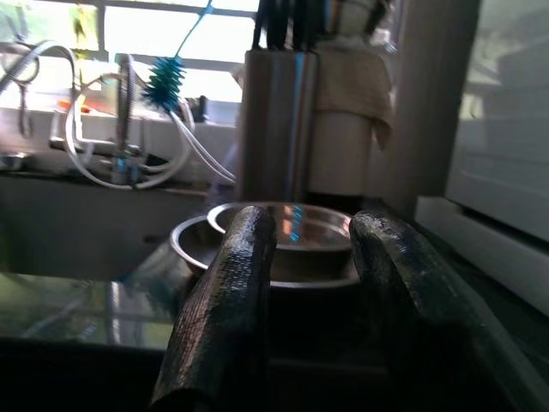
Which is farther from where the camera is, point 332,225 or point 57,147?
point 57,147

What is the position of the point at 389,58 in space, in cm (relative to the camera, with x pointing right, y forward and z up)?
(18.9, 55.8, 23.3)

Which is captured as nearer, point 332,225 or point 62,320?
point 62,320

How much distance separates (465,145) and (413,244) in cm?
53.2

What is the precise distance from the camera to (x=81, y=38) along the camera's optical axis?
28.06 inches

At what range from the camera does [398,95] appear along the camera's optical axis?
0.692 meters

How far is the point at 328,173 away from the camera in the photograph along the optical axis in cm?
57.4

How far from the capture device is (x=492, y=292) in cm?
32.9

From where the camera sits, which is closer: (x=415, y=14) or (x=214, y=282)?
(x=214, y=282)

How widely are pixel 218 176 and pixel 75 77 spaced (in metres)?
0.350

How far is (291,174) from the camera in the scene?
47.7cm

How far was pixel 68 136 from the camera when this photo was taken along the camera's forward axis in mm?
670

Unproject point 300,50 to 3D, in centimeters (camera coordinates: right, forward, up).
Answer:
(3.6, 45.4, 20.0)

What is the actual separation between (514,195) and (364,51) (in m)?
0.309

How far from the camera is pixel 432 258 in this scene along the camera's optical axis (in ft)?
0.231

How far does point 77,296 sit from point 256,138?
29.9 cm

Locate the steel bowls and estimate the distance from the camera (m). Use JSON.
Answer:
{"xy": [283, 232], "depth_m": 0.358}

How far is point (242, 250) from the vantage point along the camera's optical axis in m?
0.075
